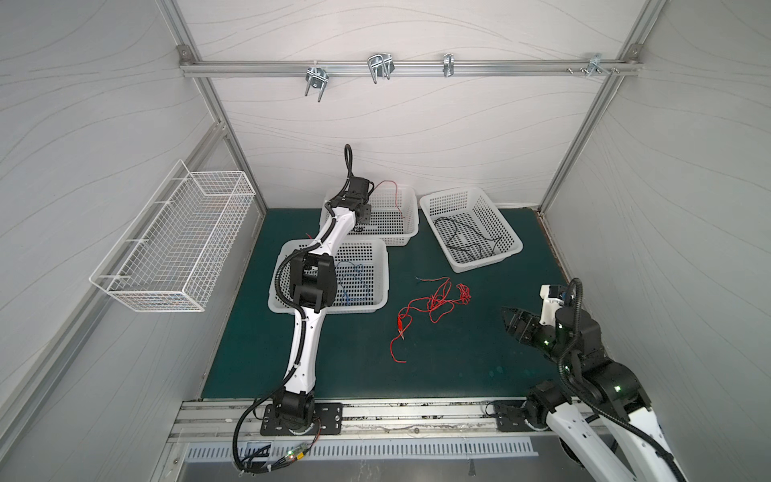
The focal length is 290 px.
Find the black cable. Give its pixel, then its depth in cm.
(464, 237), 114.3 cm
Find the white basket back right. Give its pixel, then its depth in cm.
(448, 213), 122.0 cm
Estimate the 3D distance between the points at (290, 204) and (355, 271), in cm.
45.6
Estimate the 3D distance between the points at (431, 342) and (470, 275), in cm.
27.1
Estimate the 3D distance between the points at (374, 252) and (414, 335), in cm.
31.0
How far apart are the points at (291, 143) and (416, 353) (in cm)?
81.8
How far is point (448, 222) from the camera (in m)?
1.194
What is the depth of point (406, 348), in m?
0.872
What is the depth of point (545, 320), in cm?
63.1
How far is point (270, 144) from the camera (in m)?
1.028
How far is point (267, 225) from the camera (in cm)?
120.3
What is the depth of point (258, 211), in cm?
124.4
